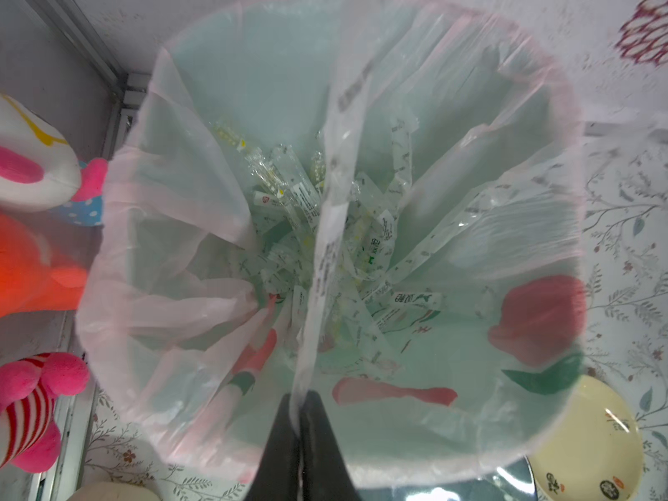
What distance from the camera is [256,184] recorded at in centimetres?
24.3

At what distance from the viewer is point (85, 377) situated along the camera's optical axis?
0.286 metres

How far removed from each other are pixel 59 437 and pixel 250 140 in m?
0.369

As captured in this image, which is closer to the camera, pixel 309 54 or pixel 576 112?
pixel 576 112

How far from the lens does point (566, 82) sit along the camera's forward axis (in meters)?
0.141

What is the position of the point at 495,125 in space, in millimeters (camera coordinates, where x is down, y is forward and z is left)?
(-63, 159, -86)

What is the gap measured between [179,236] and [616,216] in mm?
561

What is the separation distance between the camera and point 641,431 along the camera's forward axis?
1.280 feet

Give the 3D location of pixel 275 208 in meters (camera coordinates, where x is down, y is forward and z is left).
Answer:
(-0.037, 0.258, 0.056)

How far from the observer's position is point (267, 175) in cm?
23.7

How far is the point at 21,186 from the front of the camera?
19.4 centimetres

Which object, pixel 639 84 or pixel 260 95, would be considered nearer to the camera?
pixel 260 95

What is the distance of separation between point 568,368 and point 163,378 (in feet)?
0.553

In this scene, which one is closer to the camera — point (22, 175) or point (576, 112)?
point (576, 112)

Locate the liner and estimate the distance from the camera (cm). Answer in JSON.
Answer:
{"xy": [169, 260], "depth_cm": 14.2}

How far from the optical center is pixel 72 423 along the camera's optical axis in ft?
1.053

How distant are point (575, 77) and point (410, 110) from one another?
38.3 centimetres

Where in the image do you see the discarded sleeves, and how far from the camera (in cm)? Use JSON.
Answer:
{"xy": [378, 251], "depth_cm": 24.9}

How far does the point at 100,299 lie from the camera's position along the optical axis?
0.362 ft
